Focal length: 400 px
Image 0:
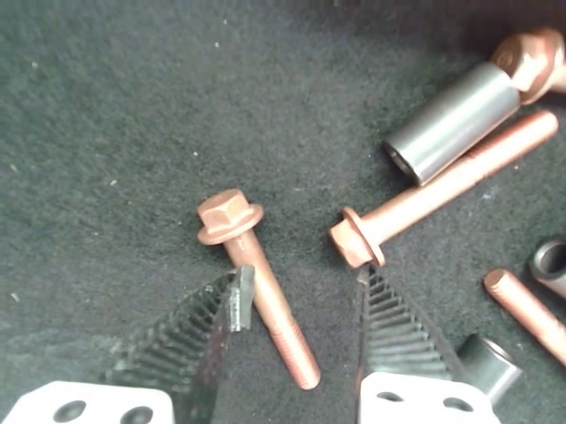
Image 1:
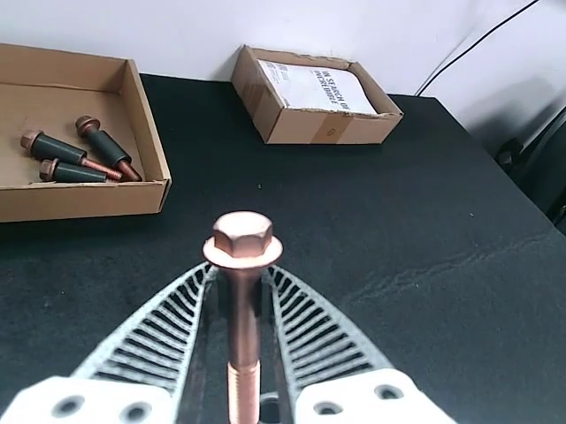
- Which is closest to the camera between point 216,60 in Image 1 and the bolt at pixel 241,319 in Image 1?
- The bolt at pixel 241,319 in Image 1
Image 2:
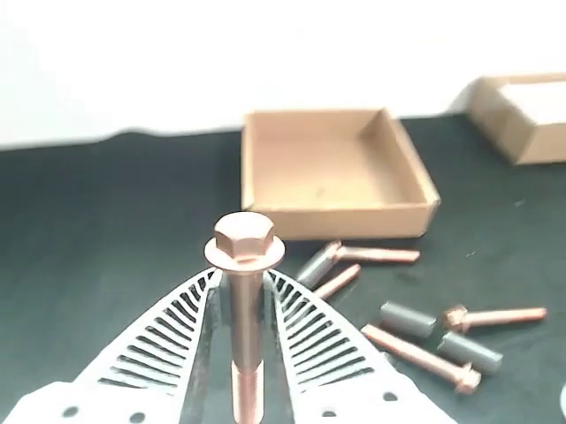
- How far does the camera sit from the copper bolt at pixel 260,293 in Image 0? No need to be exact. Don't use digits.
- Twelve centimetres
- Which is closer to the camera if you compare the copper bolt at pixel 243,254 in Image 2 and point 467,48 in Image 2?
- The copper bolt at pixel 243,254 in Image 2
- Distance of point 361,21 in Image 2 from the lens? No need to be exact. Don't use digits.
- Forty-one centimetres
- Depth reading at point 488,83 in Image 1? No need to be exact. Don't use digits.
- Seventy-three centimetres
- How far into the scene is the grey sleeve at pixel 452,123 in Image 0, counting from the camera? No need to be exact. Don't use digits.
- Ten centimetres
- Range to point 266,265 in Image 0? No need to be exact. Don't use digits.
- Twelve centimetres
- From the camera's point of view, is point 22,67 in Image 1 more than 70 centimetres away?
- No
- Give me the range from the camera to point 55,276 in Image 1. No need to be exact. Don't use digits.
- Twenty-seven centimetres
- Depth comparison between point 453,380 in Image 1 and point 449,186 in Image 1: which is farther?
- Point 449,186 in Image 1
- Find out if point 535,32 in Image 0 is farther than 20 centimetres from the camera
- No
